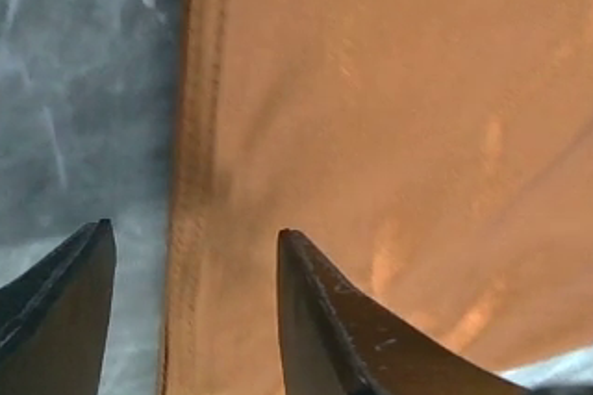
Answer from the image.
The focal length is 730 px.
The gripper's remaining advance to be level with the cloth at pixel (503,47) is 42 millimetres.
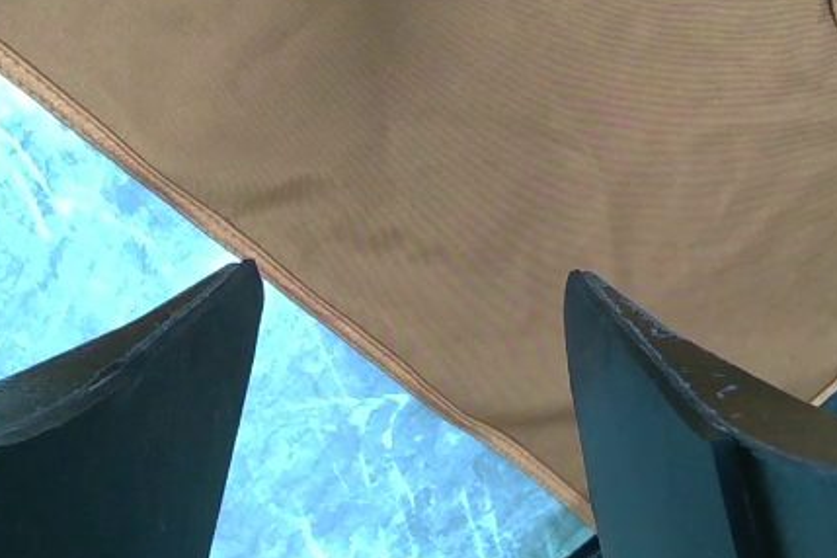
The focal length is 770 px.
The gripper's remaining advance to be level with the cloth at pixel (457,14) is 128 millimetres.
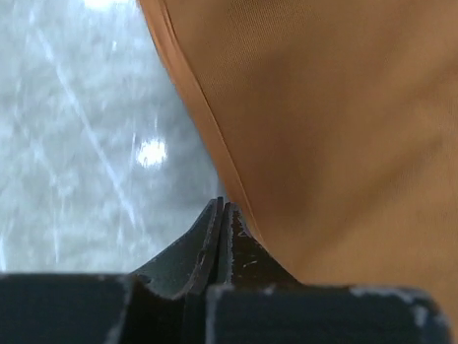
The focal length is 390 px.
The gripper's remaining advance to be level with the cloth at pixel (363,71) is 37 millimetres.
